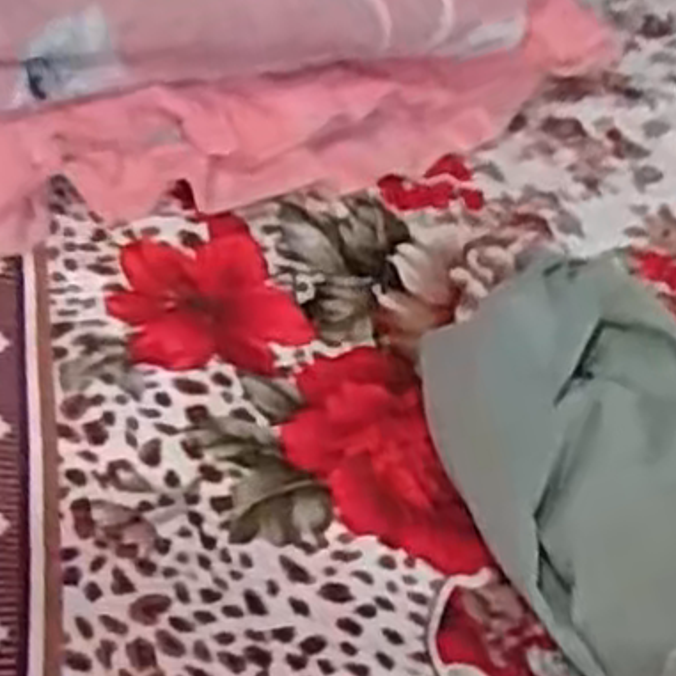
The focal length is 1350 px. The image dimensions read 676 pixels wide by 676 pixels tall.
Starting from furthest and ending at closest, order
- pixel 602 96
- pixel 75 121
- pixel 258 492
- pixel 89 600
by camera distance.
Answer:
pixel 602 96 → pixel 75 121 → pixel 258 492 → pixel 89 600

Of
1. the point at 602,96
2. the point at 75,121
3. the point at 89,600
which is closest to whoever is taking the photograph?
the point at 89,600

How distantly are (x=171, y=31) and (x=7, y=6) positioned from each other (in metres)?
0.07

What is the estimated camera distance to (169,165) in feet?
1.92

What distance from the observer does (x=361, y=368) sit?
54.2cm

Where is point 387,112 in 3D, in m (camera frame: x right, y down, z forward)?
(0.023, -0.105, 0.633)

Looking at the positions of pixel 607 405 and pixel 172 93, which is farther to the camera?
pixel 172 93

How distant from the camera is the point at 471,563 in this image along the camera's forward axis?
468 mm

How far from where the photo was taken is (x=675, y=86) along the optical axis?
0.76 metres

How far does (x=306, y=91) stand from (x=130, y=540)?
0.812ft

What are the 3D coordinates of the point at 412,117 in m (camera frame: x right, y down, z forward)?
(0.034, -0.103, 0.640)

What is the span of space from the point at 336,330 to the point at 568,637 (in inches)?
7.23

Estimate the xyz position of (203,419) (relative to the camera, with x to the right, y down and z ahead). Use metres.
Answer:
(-0.050, 0.030, 0.495)

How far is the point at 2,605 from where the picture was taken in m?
0.41

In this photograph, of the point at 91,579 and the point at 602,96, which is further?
the point at 602,96

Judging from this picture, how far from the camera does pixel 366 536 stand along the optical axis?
464 mm

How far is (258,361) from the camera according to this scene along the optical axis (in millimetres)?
526

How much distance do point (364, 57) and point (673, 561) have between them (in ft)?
0.89

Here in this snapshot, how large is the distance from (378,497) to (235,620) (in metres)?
0.08

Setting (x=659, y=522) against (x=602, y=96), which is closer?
(x=659, y=522)

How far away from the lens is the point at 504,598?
17.95 inches

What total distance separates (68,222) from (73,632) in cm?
21.1

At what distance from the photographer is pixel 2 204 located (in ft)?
1.75
